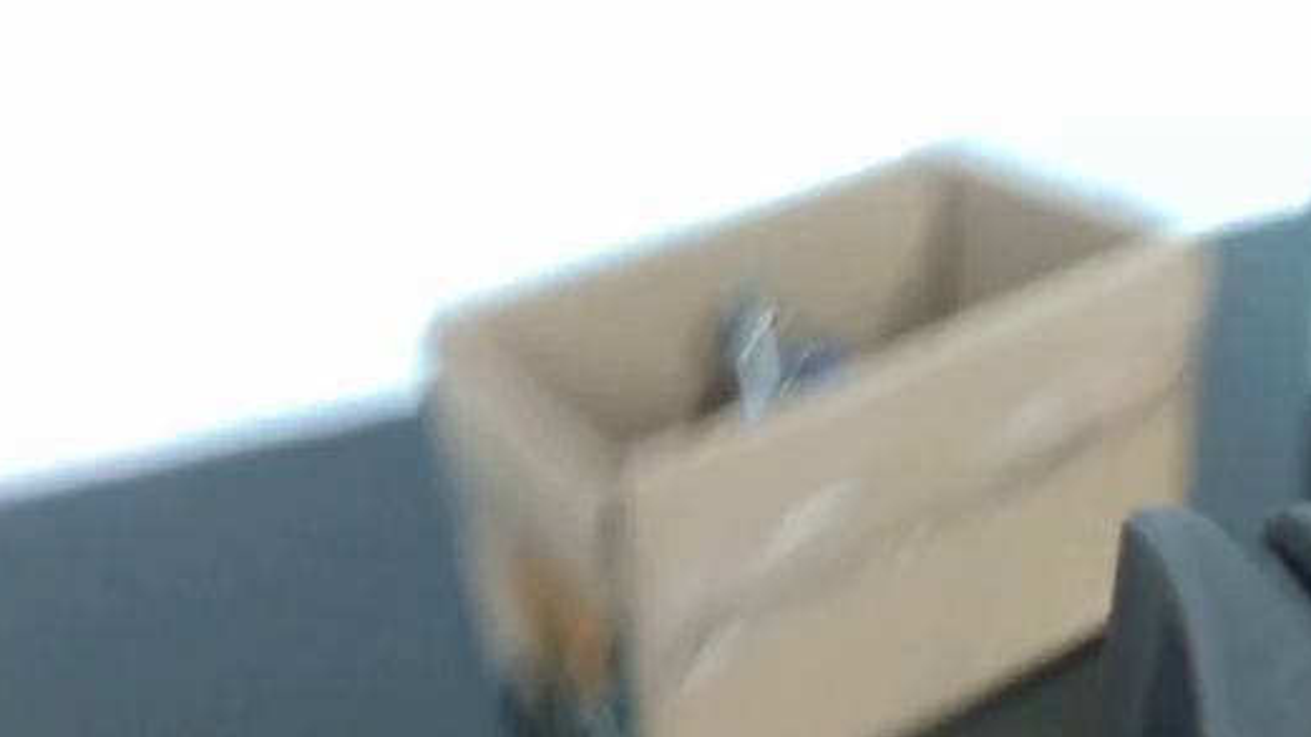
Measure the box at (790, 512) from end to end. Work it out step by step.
Actual size ≈ 22.3 cm
Endpoints: (476, 616), (1188, 381)
Size in the image = sqrt((1188 - 476)^2 + (616 - 381)^2) = 750 px
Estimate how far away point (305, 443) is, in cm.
55.7
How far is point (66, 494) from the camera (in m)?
0.538
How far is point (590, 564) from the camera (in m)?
0.368
